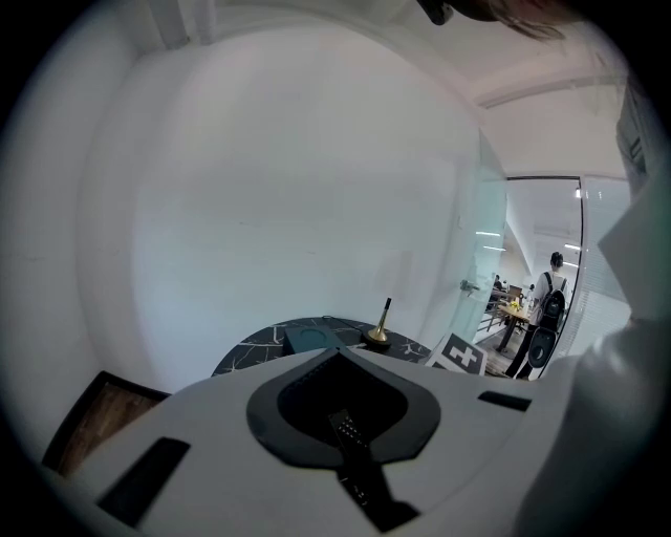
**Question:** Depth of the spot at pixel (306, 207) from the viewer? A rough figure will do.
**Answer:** 0.60 m

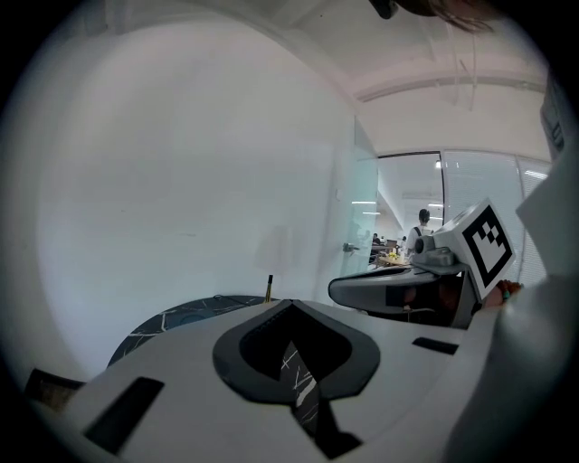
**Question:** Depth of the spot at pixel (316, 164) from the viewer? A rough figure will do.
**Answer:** 0.91 m

